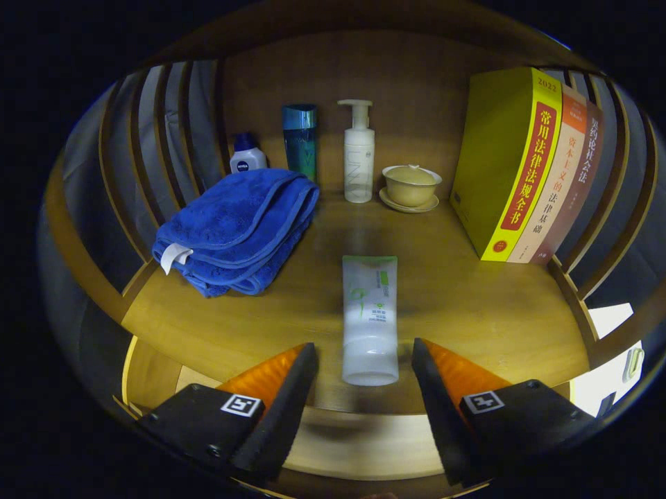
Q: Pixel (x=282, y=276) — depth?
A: 0.250 m
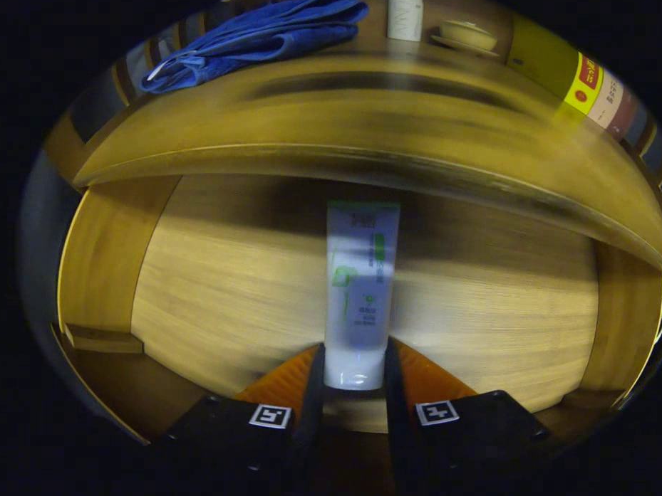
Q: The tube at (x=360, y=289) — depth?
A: 0.128 m
